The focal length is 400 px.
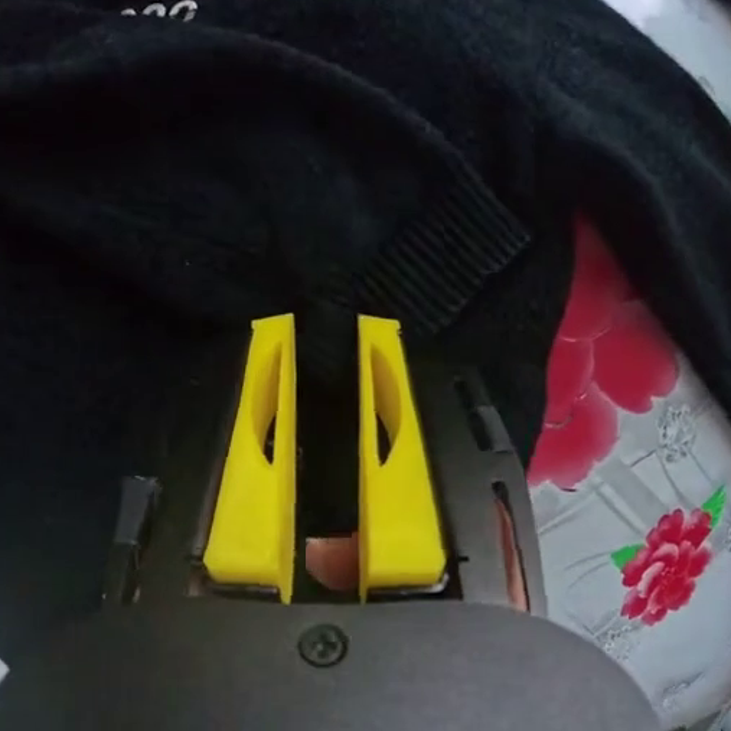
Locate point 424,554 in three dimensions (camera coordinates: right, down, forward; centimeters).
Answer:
(1.1, 3.2, 6.6)

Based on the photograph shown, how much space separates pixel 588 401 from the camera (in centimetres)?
19.4

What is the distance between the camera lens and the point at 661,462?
0.196m

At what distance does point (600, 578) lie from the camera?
197 millimetres

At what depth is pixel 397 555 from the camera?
65 millimetres

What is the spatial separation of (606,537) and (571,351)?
4.18 inches

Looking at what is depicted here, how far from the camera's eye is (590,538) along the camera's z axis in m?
0.196

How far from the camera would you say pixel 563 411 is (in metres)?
0.194

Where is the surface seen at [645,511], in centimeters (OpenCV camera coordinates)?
(16.1, 8.4, 19.7)

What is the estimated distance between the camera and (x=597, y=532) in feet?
0.644

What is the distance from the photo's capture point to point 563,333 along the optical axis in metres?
0.193

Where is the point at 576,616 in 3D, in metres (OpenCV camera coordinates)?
(0.126, 0.145, 0.197)

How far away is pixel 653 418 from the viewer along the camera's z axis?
195mm
